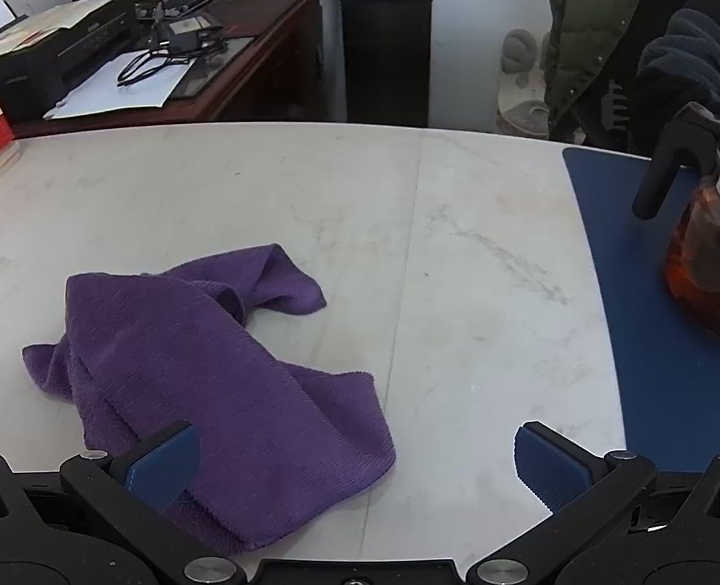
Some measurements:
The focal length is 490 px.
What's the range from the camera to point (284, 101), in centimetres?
156.5 centimetres.
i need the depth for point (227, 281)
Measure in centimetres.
35.8 centimetres.
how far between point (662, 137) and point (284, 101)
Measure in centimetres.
142.0 centimetres.
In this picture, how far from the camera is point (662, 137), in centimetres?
33.8 centimetres.
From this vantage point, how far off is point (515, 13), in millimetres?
1601 millimetres.
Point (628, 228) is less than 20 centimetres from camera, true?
No.
